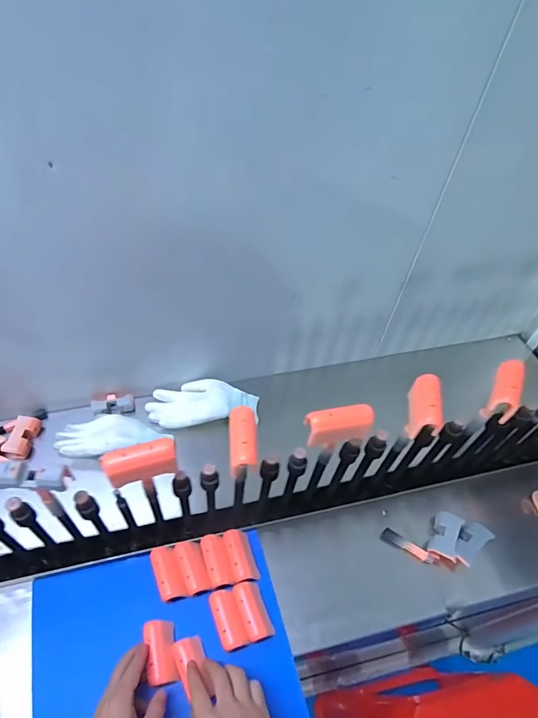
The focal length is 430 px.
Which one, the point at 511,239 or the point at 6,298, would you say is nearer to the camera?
the point at 6,298

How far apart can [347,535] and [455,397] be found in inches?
21.17

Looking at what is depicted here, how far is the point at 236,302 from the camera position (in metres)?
0.810

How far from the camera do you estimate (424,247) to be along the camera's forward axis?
77.4cm

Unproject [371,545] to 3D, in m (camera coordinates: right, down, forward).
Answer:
(0.186, 0.343, 0.736)

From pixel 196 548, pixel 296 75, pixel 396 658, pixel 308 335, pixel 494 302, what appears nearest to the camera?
pixel 196 548

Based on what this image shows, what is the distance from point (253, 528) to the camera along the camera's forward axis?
25.81 inches

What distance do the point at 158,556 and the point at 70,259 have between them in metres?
0.494

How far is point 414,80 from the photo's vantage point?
0.659 meters

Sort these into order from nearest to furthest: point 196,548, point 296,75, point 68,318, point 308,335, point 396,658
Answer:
1. point 196,548
2. point 296,75
3. point 68,318
4. point 308,335
5. point 396,658

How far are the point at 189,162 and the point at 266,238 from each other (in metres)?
0.159

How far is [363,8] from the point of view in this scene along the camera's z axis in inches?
25.51

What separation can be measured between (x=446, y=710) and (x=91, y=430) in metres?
0.855

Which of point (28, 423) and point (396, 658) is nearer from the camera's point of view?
point (28, 423)

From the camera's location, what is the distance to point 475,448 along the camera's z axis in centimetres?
69.0

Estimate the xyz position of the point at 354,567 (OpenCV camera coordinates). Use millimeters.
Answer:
(155, 383, 729)

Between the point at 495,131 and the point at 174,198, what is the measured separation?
0.462 metres

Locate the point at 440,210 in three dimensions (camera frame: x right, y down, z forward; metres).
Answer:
(0.258, -0.212, 0.729)

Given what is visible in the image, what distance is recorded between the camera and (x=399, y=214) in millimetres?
727

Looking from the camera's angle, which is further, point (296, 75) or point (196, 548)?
point (296, 75)

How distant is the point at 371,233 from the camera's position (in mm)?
744

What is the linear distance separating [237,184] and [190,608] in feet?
2.155

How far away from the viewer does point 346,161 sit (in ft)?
2.303
